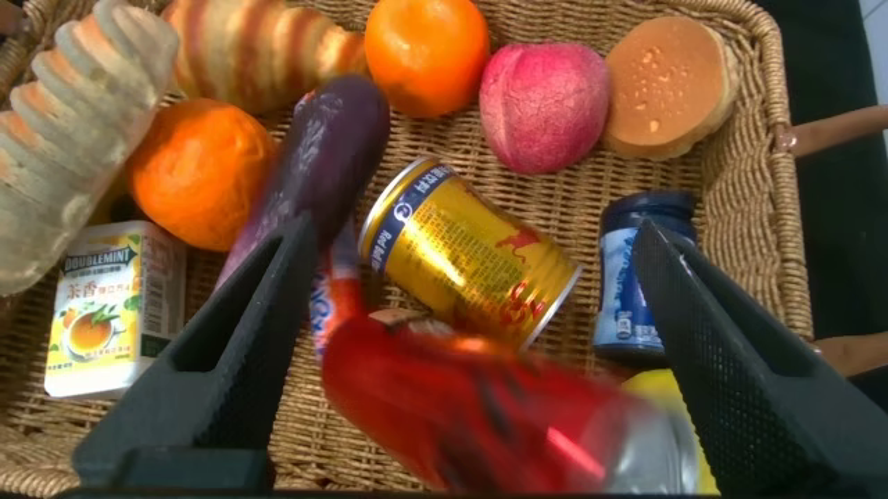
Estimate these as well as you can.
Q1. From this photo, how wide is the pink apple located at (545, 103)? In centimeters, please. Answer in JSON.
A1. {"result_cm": 7}

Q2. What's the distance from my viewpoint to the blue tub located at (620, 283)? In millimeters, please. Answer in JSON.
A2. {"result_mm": 219}

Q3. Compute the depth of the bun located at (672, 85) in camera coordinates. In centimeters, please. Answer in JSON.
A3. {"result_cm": 24}

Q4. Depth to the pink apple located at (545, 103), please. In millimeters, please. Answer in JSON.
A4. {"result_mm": 223}

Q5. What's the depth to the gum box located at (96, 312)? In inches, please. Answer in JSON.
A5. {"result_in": 8}

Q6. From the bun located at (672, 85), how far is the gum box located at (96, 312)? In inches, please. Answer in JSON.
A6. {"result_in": 12}

